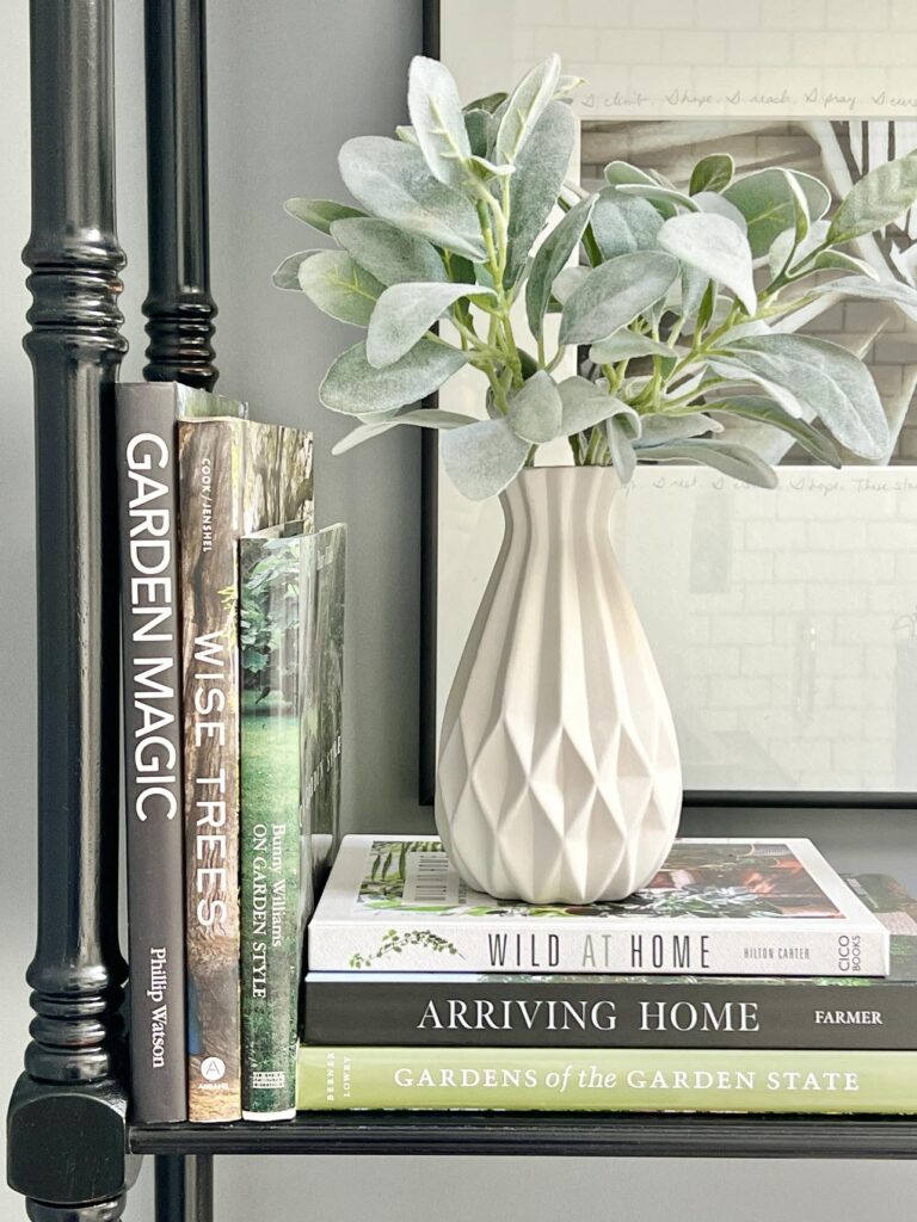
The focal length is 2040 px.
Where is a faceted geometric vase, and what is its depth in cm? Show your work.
Pixel: (557, 713)
Edge pixels: (557, 467), (557, 900)
Size in the image = 900 - 467 = 433 px
True size ≈ 19.0 cm
Distance = focal length · true size / size in the image = 2040 · 19.0 / 433 = 89.5 cm
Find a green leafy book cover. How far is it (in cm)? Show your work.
Pixel: (284, 782)
Edge pixels: (269, 1115), (299, 523)
Size in the image = √((299 - 269)² + (1115 - 523)²) = 593 px
True size ≈ 24.7 cm
Distance = focal length · true size / size in the image = 2040 · 24.7 / 593 = 85.0 cm
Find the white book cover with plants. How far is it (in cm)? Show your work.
Pixel: (602, 938)
Edge pixels: (318, 914), (880, 924)
Size in the image = √((880 - 318)² + (924 - 914)²) = 562 px
True size ≈ 24.2 cm
Distance = focal length · true size / size in the image = 2040 · 24.2 / 562 = 87.8 cm
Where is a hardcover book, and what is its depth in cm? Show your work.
Pixel: (152, 730)
Edge pixels: (152, 383), (158, 1122)
Size in the image = √((158 - 152)² + (1122 - 383)²) = 739 px
True size ≈ 30.6 cm
Distance = focal length · true size / size in the image = 2040 · 30.6 / 739 = 84.5 cm
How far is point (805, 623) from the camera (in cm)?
111.2
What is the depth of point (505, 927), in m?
0.870
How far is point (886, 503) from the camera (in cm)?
110.2
